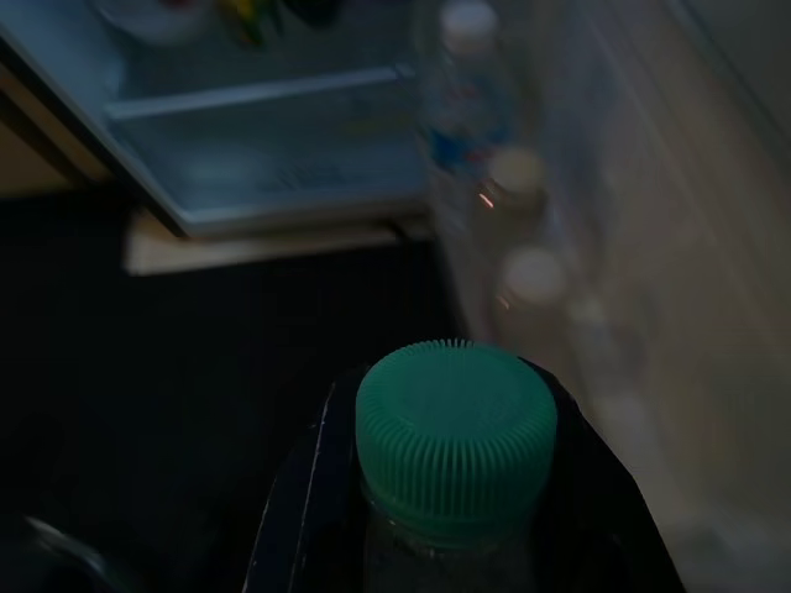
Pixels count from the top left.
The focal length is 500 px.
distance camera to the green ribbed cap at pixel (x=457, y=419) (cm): 6.6
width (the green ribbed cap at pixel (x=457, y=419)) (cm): 2.6
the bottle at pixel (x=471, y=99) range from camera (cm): 31.9
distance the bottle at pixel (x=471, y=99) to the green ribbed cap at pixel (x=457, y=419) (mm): 291
